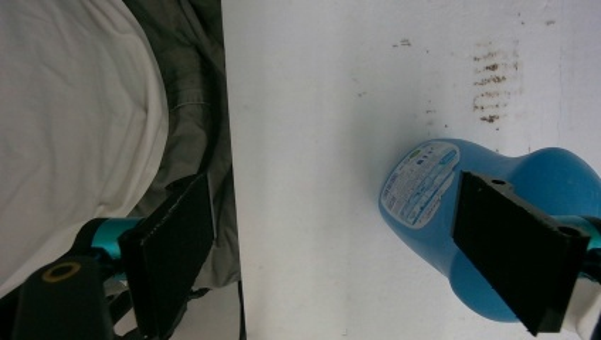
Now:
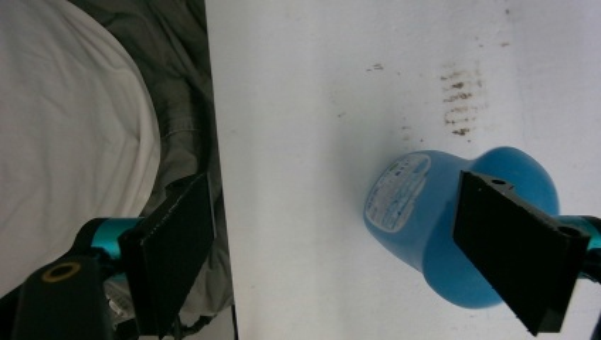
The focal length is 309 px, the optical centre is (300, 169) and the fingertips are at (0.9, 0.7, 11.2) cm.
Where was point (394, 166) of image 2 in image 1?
[416, 153]
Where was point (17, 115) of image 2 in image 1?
[16, 85]
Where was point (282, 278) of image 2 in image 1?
[291, 260]
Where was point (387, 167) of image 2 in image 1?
[407, 153]
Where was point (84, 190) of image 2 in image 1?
[90, 165]
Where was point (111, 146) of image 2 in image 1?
[118, 118]
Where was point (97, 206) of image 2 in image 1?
[104, 181]
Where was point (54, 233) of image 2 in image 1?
[60, 209]
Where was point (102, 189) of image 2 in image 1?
[109, 163]
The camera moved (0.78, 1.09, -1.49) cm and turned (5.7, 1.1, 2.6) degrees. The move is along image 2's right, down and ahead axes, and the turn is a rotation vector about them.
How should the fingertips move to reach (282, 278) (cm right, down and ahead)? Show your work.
Same point in image 1: (291, 260)
Lens distortion: small
Without the rotation = (291, 260) rotated by (-5.7, -1.1, -2.6) degrees = (290, 295)
Shift in y = 295 - 278 = 17 px
Pixels from centre = 295 - 169 = 126 px
Depth = (focal length × move down - pixels from centre × move ahead) / shift = (309 × 1.09 - 126 × (-1.49)) / 17 = (336.81 - (-187.74)) / 17 = 524.55 / 17 = 30.9 cm
Right of the camera = (x - centre x) × depth / focal length = (282 - 300) × 30.9 / 309 = -1.8 cm
Down from the camera = (y - centre y) × depth / focal length = (278 - 169) × 30.9 / 309 = 10.9 cm
Offset = (right, down, depth) - fingertips = (-1.8, 10.9, 30.9) - (0.9, 0.7, 11.2) = (-2.7, 10.2, 19.7) cm
Is that point where the fingertips would close? no
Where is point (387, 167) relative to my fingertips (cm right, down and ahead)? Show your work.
Same point in image 1: (407, 153)
Lens distortion: small
Without the rotation = (407, 153) rotated by (-5.7, -1.1, -2.6) degrees = (400, 179)
Shift in x = 400 - 387 = 13 px
Pixels from centre = 400 - 300 = 100 px
Depth = (focal length × move right - pixels from centre × move ahead) / shift = (309 × 0.78 - 100 × (-1.49)) / 13 = (241.02 - (-149)) / 13 = 390.02 / 13 = 30.0 cm
Right of the camera = (x - centre x) × depth / focal length = (387 - 300) × 30.0 / 309 = 8.4 cm
Down from the camera = (y - centre y) × depth / focal length = (167 - 169) × 30.0 / 309 = -0.2 cm
Offset = (right, down, depth) - fingertips = (8.4, -0.2, 30.0) - (0.9, 0.7, 11.2) = (7.5, -0.9, 18.8) cm
Is that point where the fingertips would close? no
